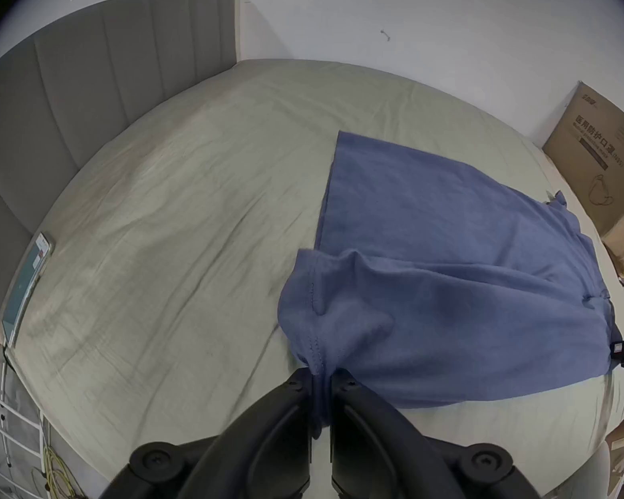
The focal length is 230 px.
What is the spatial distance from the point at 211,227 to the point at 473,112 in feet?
2.975

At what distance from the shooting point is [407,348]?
143 mm

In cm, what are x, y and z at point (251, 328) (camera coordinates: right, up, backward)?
(-4.3, -5.5, -15.0)

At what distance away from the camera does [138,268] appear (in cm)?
17.0

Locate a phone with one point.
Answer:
(25, 288)

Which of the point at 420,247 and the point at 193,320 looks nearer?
the point at 193,320

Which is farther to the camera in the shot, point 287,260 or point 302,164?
point 302,164

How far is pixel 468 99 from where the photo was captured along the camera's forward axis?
685 mm

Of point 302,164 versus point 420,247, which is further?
point 302,164

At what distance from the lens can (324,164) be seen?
0.860ft

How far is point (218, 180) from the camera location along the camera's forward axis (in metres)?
0.237

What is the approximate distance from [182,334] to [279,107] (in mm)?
392

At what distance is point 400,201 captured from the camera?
234 mm

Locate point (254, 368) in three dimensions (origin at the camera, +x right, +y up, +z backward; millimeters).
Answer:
(-39, -79, -135)

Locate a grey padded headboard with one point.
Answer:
(81, 109)

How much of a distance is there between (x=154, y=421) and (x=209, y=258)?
137 millimetres

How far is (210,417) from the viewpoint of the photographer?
11.2cm

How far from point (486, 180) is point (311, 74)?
55.3 centimetres

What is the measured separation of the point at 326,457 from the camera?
0.104 metres
